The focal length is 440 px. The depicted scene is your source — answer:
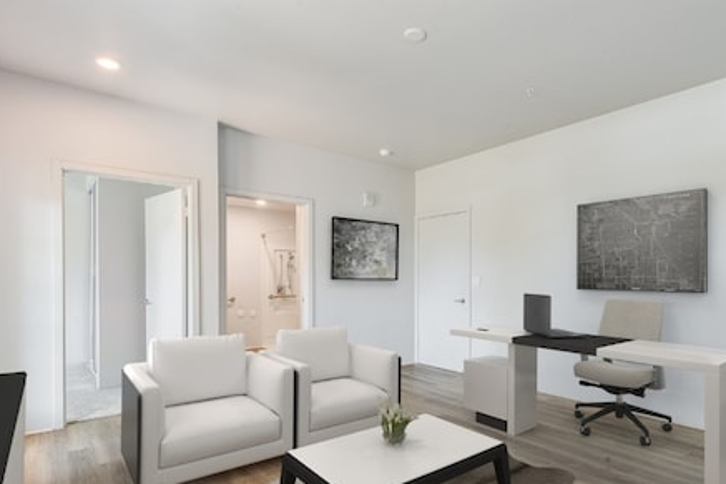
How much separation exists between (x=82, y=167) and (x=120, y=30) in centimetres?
132

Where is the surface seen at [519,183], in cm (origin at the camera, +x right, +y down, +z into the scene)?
(168, -61, 457)

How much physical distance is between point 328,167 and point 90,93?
2254mm

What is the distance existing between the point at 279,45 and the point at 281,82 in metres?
0.53

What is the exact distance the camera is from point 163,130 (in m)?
4.09

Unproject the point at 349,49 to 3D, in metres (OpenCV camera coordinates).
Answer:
(-0.06, -1.21, 2.92)

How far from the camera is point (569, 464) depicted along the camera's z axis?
255cm

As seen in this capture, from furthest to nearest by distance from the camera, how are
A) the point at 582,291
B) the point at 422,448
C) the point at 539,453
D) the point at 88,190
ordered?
1. the point at 88,190
2. the point at 582,291
3. the point at 539,453
4. the point at 422,448

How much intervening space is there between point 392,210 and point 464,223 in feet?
3.28

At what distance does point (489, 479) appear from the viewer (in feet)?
7.91

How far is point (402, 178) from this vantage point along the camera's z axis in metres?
5.87

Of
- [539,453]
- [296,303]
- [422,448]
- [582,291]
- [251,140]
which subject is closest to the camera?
[422,448]

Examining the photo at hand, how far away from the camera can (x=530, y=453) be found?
2.75 m

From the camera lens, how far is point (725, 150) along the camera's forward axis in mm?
3011

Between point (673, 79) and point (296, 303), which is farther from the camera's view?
point (296, 303)

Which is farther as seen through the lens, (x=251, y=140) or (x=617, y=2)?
(x=251, y=140)

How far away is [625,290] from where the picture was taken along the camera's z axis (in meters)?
3.48

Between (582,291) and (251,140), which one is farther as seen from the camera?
(251,140)

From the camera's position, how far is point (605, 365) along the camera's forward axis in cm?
310

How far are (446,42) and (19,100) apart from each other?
3094 mm

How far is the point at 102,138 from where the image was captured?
384 centimetres

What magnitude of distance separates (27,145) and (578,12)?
152 inches

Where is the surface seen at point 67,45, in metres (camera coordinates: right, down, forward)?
(-1.82, -1.21, 3.11)
